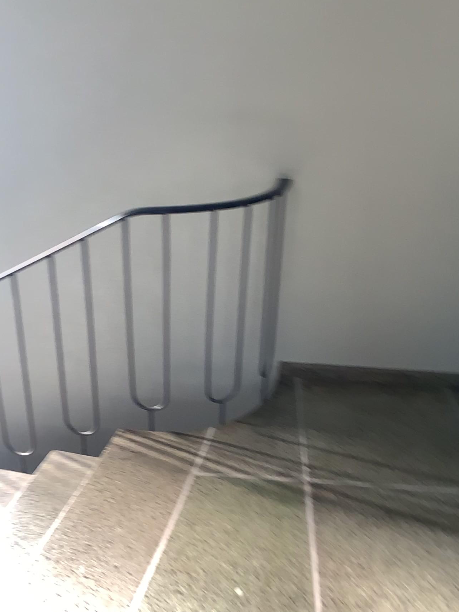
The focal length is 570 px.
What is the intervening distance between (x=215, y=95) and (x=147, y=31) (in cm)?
33

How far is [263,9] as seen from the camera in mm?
2067

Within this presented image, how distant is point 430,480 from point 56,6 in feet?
7.21

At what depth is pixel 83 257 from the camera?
2.53 metres

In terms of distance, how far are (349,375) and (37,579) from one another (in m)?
1.57

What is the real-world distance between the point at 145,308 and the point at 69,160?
711mm

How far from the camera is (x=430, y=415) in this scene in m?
2.45

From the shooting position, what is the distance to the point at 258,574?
1687mm

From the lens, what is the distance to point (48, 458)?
2395 millimetres

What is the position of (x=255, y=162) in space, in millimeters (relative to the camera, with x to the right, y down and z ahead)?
(104, -570, 2299)

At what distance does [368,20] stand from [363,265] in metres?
0.93

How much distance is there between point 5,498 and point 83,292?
3.06 ft

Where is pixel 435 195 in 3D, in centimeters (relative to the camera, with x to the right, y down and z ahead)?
(82, -44, 229)

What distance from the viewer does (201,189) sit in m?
2.37

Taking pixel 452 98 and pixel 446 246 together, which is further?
pixel 446 246

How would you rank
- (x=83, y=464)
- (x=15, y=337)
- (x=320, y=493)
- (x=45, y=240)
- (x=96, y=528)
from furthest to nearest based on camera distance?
1. (x=15, y=337)
2. (x=45, y=240)
3. (x=83, y=464)
4. (x=320, y=493)
5. (x=96, y=528)

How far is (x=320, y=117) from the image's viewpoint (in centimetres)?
221

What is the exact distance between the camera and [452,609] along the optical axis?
5.23 ft

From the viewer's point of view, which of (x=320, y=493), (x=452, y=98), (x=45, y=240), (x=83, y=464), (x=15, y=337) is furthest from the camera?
(x=15, y=337)

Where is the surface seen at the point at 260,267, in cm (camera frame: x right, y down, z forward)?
(14, -16, 248)

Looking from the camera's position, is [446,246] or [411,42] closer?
[411,42]

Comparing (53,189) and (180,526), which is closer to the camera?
(180,526)

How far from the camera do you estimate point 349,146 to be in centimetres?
225
